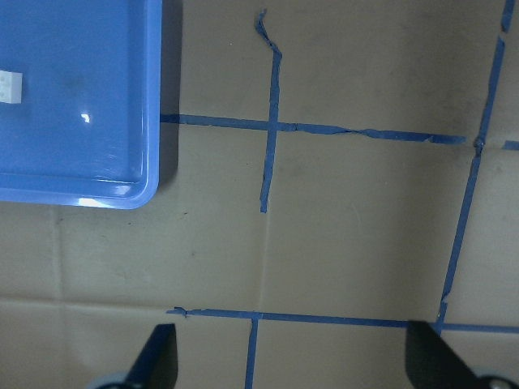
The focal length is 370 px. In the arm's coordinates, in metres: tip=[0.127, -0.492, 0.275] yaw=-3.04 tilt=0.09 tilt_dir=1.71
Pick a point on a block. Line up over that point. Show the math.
Block: pixel (10, 87)
Spot straight below the gripper: (271, 200)
Gap right in the picture ≈ -0.276 m
Gap up in the picture ≈ 0.132 m
Picture right, in the arm's axes = (cos(yaw), sin(yaw)) = (cos(-3.04), sin(-3.04)) = (-0.995, -0.101)
Picture up, in the arm's axes = (-sin(yaw), cos(yaw)) = (0.101, -0.995)
Move = gap right · picture right + gap up · picture up = -0.276 · (-0.995, -0.101) + 0.132 · (0.101, -0.995) = (0.288, -0.103) m
New position = tip + move = (0.127, -0.492) + (0.288, -0.103) = (0.415, -0.595) m
Length of the move = √(0.288² + (-0.103)²) = 0.306 m
Lined up already (within 0.02 m)? 0.306 ≥ 0.02, so no
